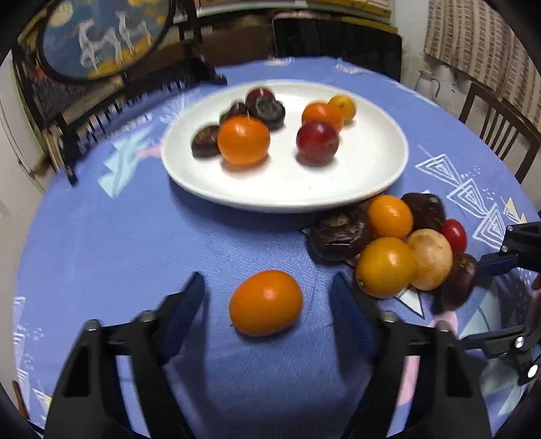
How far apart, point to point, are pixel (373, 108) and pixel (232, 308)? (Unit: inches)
~10.6 in
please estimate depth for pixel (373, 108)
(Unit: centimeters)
21.2 cm.
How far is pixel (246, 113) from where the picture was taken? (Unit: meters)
Maybe 0.210 m.
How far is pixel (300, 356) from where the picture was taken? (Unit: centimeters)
The depth is 10.0 cm.
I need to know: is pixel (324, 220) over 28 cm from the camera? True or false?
false
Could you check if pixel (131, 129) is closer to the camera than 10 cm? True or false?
false
